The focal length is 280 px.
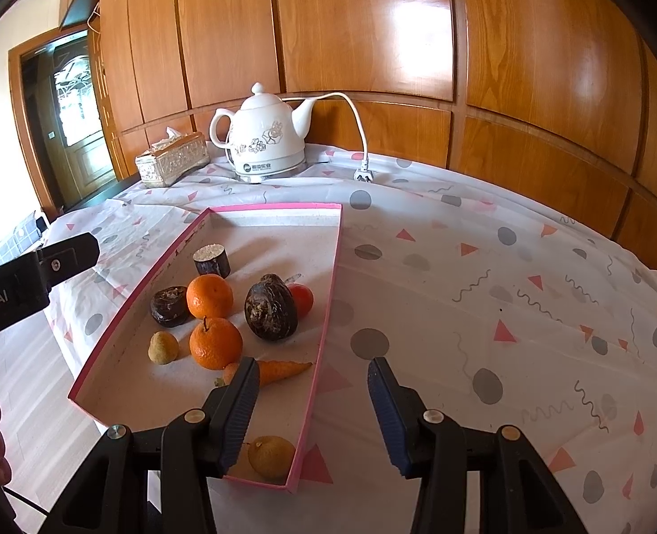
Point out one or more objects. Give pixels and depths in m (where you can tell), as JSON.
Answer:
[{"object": "pink-rimmed tray", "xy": [326, 309]}, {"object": "white kettle", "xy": [270, 139], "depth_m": 0.448}, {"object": "carrot", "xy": [281, 370], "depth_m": 0.172}, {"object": "small red fruit", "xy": [304, 298], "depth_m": 0.213}]

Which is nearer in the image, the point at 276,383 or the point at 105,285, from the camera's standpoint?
the point at 276,383

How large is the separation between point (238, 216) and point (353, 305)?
0.20 metres

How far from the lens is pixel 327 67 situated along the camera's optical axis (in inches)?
17.78

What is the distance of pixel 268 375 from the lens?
0.17 meters

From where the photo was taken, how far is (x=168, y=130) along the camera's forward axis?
0.55m

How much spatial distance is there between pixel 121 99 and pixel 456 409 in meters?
1.50

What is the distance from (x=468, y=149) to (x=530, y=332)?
1.147 ft

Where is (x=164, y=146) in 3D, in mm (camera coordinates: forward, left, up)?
(534, 387, 303)

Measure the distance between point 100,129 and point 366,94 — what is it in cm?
394.8

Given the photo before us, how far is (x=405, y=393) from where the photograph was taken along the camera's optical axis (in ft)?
0.28

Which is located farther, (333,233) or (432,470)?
(333,233)

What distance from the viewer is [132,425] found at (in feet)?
0.45

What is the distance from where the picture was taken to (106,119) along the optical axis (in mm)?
1562

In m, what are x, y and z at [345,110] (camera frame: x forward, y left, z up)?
(0.496, -0.038, 0.318)

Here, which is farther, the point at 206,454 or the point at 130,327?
the point at 130,327

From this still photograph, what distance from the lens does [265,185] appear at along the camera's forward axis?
44.9 cm

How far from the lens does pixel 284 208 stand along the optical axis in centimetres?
33.5
